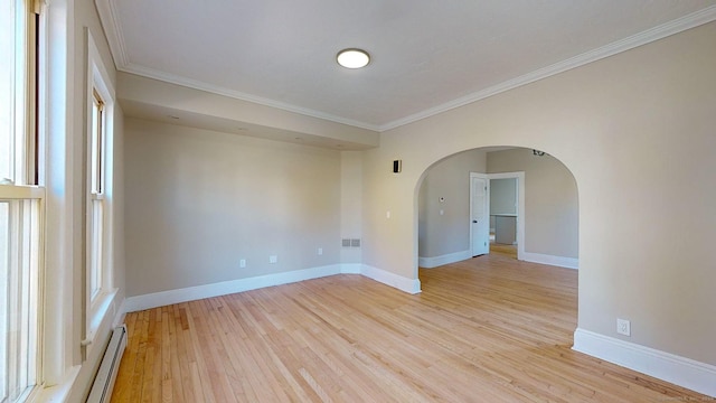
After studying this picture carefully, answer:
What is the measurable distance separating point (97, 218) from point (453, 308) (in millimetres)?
3910

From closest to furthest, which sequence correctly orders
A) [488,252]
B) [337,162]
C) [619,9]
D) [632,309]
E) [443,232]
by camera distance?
[619,9]
[632,309]
[337,162]
[443,232]
[488,252]

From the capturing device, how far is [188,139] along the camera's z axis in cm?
377

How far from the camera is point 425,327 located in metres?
3.10

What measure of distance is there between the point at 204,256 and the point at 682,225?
5.00 metres

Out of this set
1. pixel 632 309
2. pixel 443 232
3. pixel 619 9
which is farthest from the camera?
pixel 443 232

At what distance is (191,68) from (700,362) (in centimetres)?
486

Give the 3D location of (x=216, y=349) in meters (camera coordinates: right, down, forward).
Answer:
(-1.32, 1.39, 2.60)

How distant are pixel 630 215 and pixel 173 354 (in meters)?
4.13

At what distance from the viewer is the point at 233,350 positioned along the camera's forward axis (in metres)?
2.58

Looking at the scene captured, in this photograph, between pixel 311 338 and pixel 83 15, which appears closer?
pixel 83 15

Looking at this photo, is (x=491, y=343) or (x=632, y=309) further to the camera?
(x=491, y=343)

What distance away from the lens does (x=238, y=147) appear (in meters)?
4.16

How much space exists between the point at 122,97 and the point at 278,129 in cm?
161

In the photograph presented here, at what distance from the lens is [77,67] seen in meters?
1.48

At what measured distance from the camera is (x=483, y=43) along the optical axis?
2309 millimetres

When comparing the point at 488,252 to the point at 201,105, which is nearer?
the point at 201,105

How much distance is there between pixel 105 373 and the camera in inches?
70.8

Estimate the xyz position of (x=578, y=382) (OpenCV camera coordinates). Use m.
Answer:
(1.69, 1.38, 2.13)

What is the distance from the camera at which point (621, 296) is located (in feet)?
7.71

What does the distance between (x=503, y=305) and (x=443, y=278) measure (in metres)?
1.38

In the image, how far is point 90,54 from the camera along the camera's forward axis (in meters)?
1.65

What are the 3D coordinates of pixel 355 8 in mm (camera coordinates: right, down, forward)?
(-19, -1317, 1898)
